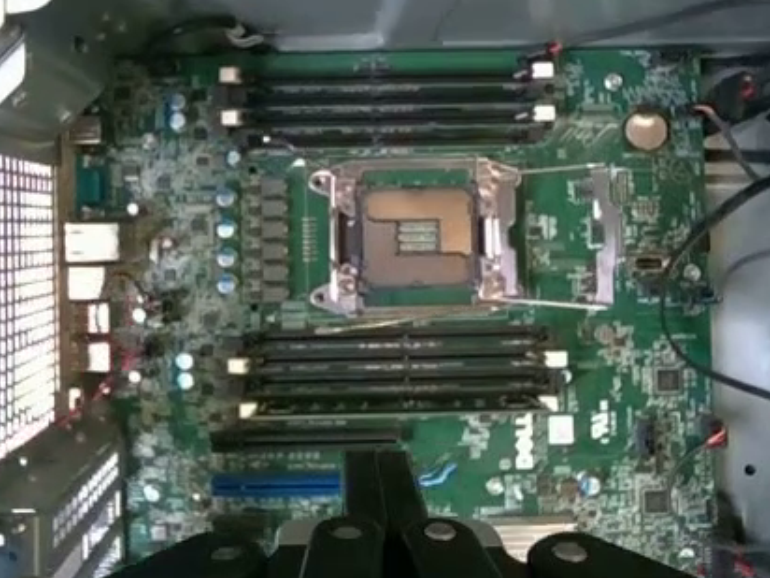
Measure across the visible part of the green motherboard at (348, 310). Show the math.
True size: about 26.4 cm
Edge pixels: (111, 310), (656, 310)
Size in pixels = 656 - 111 = 545 px
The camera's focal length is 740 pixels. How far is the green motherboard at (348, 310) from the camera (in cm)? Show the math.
Depth = focal length * true size / size in pixels = 740 * 26.4 / 545 = 35.8 cm
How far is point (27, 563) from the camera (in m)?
0.243
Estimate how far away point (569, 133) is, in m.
0.358
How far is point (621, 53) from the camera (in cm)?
36.0
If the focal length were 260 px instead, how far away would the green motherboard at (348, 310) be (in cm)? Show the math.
Depth = focal length * true size / size in pixels = 260 * 26.4 / 545 = 12.6 cm
